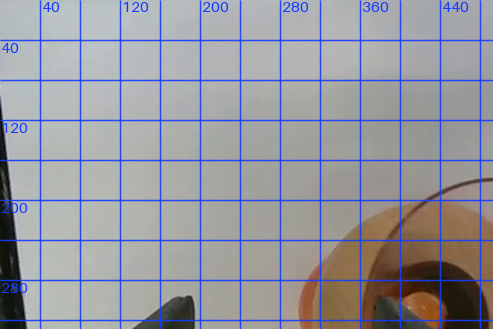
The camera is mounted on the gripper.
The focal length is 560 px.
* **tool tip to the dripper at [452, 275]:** 6 in.
